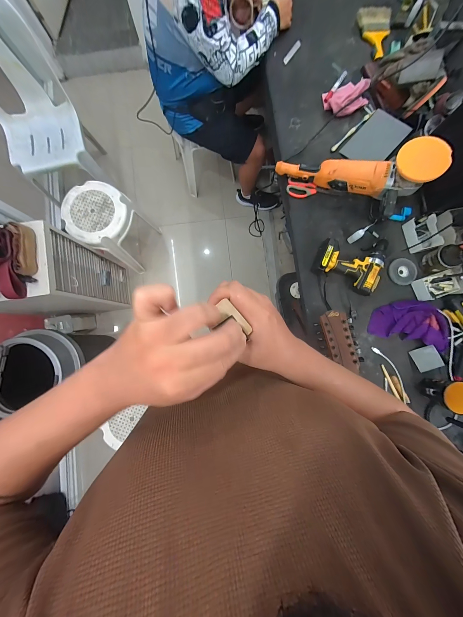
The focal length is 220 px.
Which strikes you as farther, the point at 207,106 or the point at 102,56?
the point at 102,56

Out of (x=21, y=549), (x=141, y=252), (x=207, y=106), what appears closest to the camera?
(x=21, y=549)

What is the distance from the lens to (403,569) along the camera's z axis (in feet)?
0.470

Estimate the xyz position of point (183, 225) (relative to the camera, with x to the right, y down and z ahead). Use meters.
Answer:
(-0.334, -0.574, 1.553)

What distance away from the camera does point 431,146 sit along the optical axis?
0.570m

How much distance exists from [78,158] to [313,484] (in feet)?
5.163

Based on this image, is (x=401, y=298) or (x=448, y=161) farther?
(x=401, y=298)

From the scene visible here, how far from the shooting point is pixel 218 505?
0.588ft

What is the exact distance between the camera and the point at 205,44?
721mm

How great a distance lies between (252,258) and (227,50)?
958mm

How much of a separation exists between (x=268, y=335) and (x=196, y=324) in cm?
11.2

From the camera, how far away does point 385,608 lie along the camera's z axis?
13.1 cm

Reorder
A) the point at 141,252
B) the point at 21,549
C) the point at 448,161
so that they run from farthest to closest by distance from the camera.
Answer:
the point at 141,252 → the point at 448,161 → the point at 21,549

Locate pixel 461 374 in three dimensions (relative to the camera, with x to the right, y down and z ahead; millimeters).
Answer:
(737, 211, 720)

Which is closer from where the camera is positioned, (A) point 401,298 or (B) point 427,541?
(B) point 427,541

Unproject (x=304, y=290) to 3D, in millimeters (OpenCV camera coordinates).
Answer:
(247, -61, 764)

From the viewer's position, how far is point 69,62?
157.5 centimetres

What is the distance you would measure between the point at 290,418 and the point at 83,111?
2376 mm

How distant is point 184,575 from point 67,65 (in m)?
2.625

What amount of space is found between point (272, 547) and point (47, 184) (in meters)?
2.000

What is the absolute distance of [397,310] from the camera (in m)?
0.740

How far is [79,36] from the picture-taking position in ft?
5.150

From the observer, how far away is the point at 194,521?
0.169m
